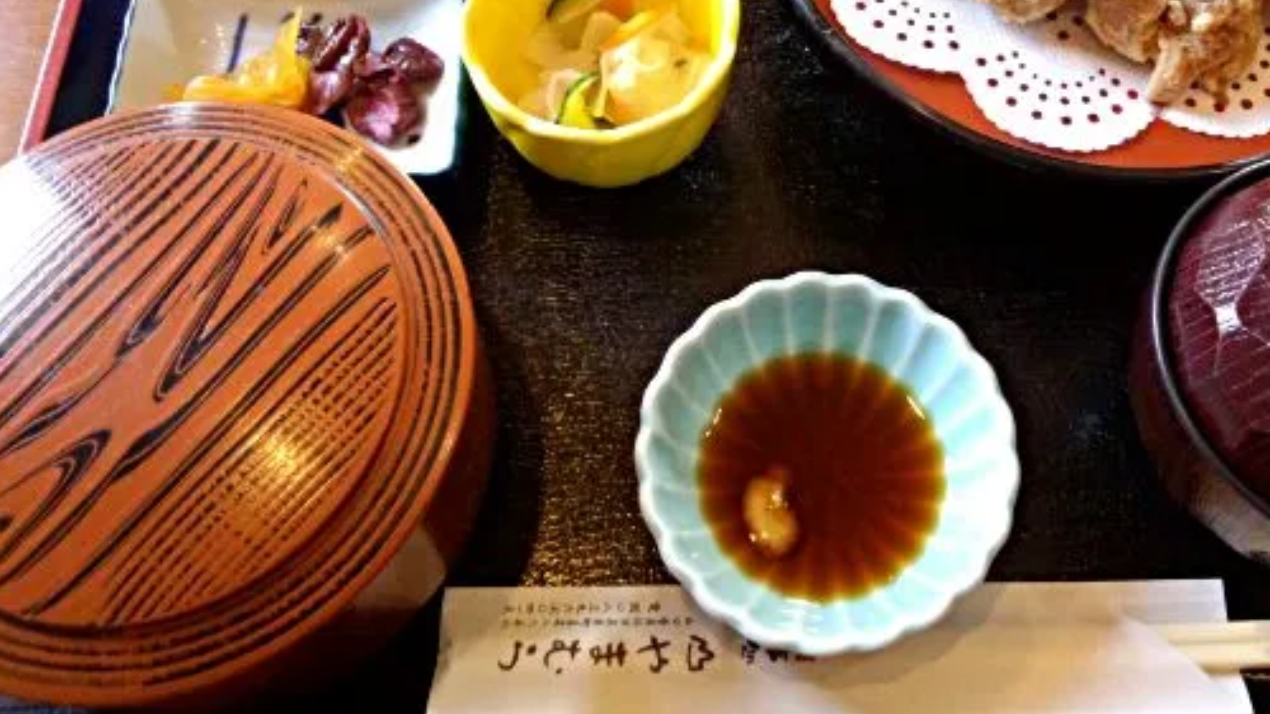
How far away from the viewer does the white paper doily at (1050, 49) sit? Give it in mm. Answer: That's 476 mm.
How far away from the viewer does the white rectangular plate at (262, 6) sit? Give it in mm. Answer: That's 478 mm.
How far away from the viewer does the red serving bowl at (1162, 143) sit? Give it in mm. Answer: That's 459 mm.
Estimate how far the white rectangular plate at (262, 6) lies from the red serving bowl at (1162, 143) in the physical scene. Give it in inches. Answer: Close to 9.9 in.
